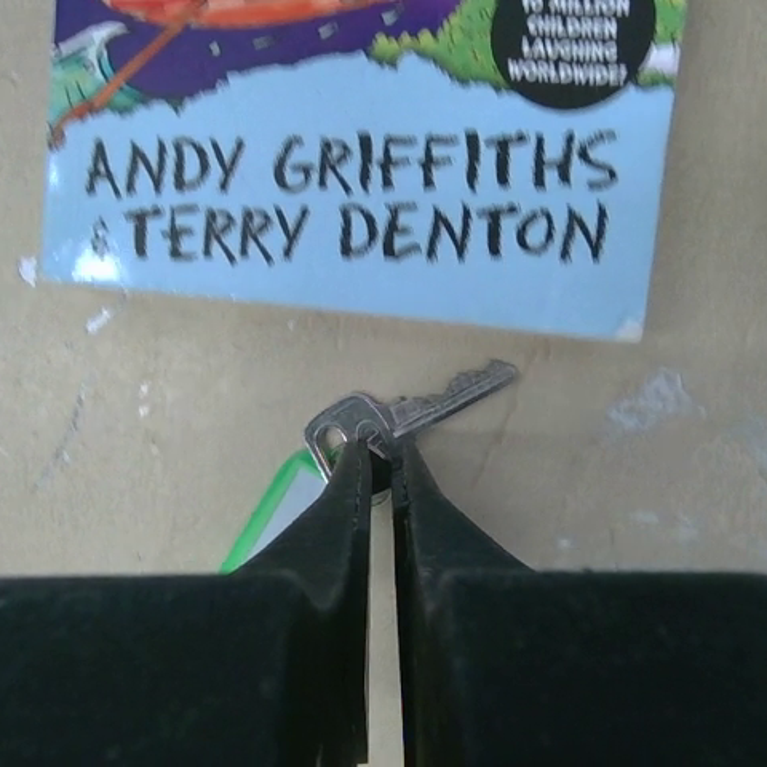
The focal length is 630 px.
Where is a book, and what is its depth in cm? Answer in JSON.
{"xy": [433, 160], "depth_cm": 12.7}
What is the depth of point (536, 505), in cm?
15.5
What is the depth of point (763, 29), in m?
0.141
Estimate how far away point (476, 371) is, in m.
0.152
